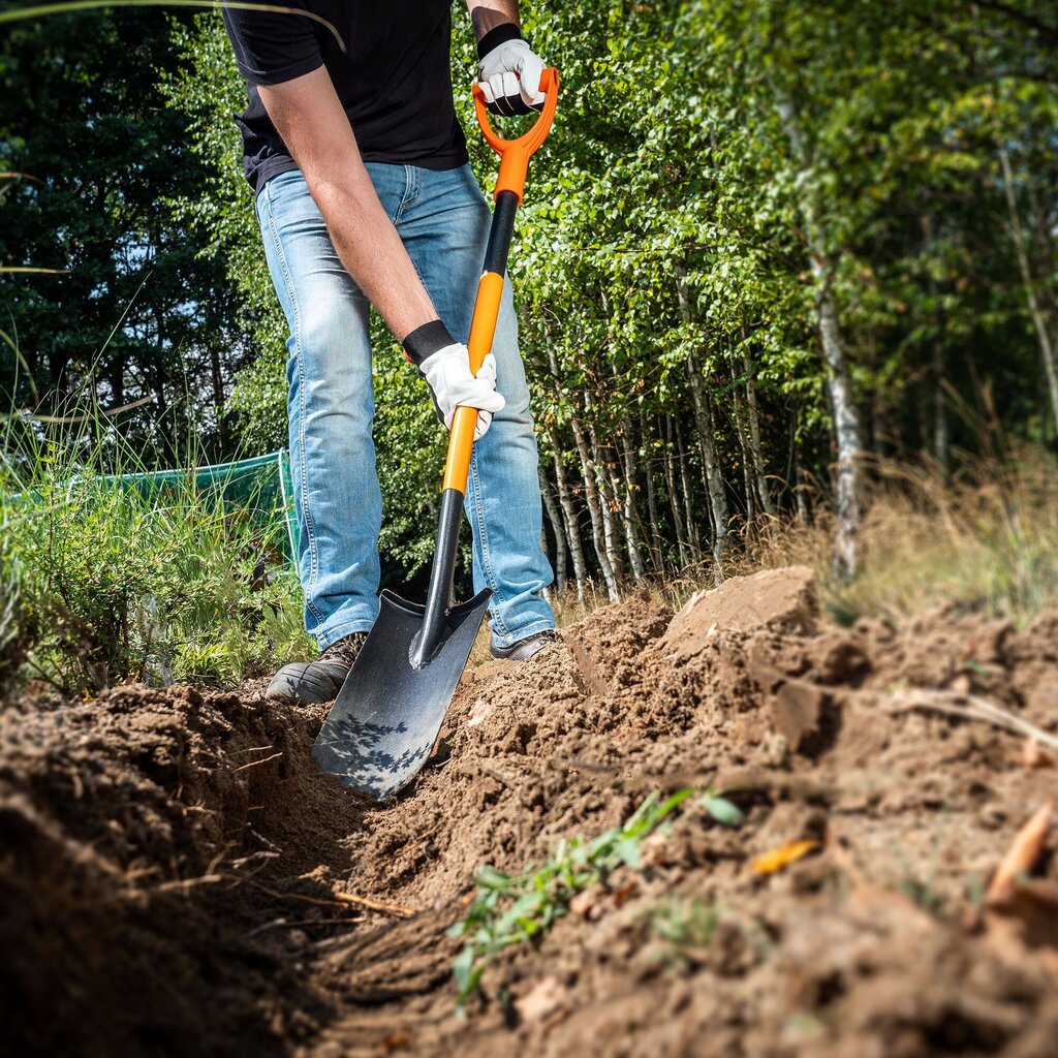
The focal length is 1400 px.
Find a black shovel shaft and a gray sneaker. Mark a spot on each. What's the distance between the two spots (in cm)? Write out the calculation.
Black shovel shaft: pixel (459, 484), depth ≈ 207.4 cm
Gray sneaker: pixel (317, 673), depth ≈ 215.6 cm
Difference across the image ≈ 36.3 cm
Depth difference = 215.6 - 207.4 = 8.2 cm
Distance = sqrt(difference across the image^2 + depth difference^2) = sqrt(36.3^2 + 8.2^2) = 37.2 cm
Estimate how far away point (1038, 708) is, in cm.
131.3
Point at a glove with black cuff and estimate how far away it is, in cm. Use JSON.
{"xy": [454, 376], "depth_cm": 210.8}
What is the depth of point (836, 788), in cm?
132.9
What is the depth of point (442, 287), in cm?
233.1
